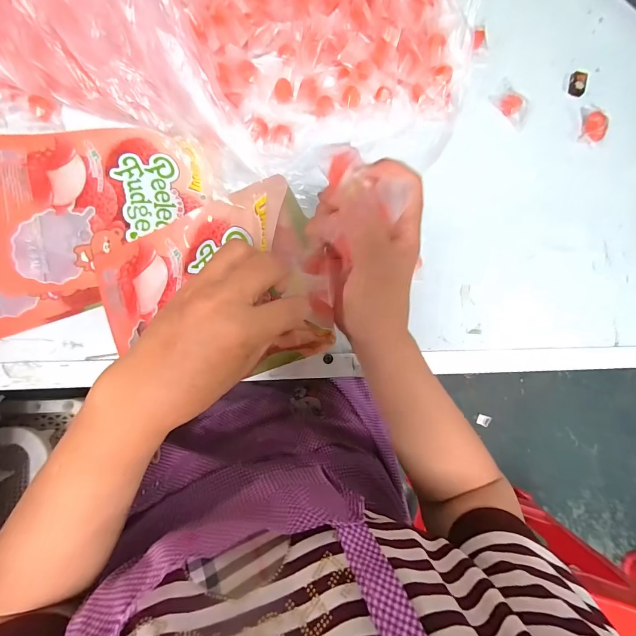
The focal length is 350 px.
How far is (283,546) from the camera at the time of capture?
232mm

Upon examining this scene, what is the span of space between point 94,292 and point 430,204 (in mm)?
362

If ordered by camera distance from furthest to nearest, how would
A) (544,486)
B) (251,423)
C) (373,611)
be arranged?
(544,486) > (251,423) > (373,611)

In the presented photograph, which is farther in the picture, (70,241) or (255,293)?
(70,241)

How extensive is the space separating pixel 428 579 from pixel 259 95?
44.8 cm

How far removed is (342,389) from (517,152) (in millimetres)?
343

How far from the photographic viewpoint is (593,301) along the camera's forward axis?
407 millimetres

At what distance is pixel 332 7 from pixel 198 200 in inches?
9.25

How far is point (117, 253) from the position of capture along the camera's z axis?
33.3 cm

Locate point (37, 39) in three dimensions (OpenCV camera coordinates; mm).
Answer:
(-243, -241, 301)

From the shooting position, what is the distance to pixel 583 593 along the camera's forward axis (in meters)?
0.237

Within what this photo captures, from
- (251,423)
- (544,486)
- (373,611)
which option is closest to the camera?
(373,611)

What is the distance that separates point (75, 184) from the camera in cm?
33.8

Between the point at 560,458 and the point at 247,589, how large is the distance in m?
1.209

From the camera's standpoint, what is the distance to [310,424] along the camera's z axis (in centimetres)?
40.9

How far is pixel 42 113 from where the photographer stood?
0.336 m

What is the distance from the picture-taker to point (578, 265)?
409 mm

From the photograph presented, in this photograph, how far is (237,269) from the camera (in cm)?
21.1

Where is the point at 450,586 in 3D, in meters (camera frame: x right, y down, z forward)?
(0.085, 0.171, 0.222)

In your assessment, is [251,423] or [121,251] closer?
[121,251]

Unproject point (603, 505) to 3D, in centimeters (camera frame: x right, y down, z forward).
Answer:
(91.1, 60.0, 110.9)

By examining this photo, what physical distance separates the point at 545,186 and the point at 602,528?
4.019 feet

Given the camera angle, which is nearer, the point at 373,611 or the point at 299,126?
the point at 373,611
